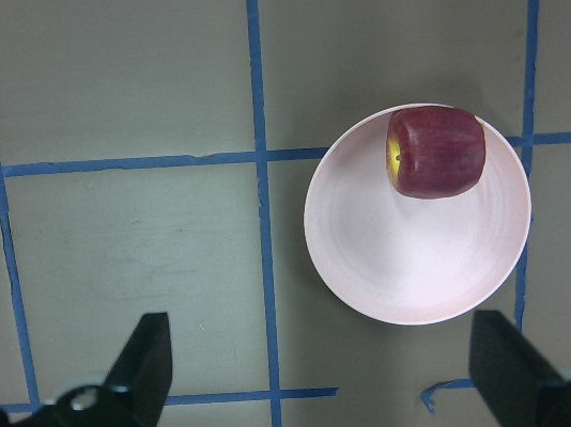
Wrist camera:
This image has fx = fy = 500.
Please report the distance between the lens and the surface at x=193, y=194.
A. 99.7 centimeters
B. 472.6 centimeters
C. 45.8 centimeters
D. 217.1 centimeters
C.
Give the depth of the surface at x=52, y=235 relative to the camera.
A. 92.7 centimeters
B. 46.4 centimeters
B.
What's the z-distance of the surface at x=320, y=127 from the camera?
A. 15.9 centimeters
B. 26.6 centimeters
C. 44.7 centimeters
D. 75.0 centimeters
C.
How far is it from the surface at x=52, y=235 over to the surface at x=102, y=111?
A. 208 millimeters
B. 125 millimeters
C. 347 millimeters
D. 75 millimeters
B.
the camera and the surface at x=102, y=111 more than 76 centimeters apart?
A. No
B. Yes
A.
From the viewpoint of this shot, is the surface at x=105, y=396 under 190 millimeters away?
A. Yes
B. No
A.
